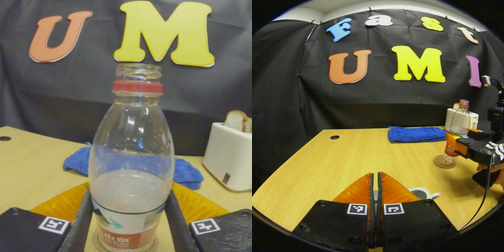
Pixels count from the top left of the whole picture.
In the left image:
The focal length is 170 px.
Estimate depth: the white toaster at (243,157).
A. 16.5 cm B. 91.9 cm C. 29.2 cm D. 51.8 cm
C
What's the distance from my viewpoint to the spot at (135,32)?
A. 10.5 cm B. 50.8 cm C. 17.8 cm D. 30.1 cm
B
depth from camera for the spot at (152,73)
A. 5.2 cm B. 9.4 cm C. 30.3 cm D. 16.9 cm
B
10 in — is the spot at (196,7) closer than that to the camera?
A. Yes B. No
B
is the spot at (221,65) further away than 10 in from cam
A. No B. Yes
B
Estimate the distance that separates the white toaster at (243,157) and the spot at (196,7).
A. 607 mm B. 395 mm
A
